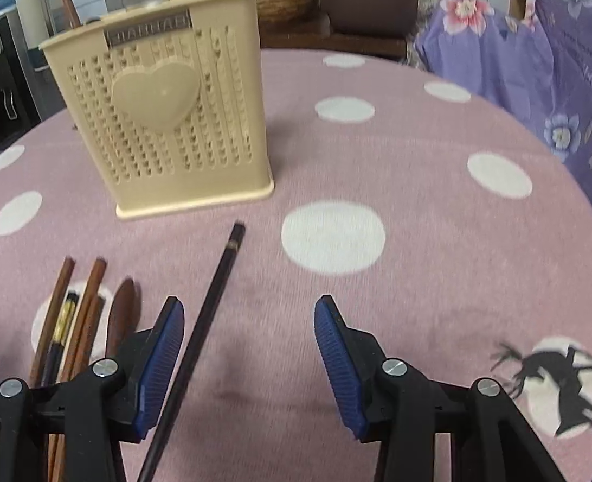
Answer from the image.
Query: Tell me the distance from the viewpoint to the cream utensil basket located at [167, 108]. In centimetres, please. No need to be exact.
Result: 18 centimetres
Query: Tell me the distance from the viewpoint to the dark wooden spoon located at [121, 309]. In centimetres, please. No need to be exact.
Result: 17 centimetres
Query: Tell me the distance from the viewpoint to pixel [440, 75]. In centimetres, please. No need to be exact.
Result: 61 centimetres
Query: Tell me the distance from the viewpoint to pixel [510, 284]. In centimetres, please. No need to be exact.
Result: 19 centimetres
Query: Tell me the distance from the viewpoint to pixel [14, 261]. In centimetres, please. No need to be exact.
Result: 21 centimetres
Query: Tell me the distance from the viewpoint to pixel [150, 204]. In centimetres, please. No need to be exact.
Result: 24 centimetres
